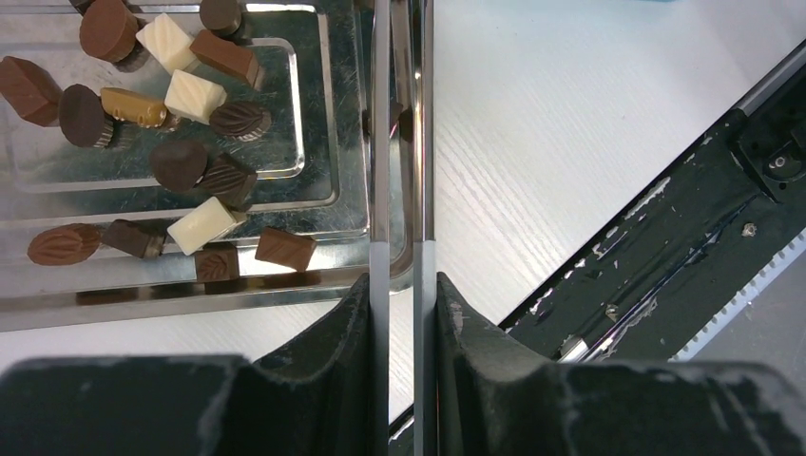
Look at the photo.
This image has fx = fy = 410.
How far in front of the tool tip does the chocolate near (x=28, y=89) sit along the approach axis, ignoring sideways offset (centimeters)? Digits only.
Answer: 13.3
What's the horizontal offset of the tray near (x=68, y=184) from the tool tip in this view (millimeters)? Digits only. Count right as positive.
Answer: -213
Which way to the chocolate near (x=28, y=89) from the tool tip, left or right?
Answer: left
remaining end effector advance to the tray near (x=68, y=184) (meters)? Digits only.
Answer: 0.107
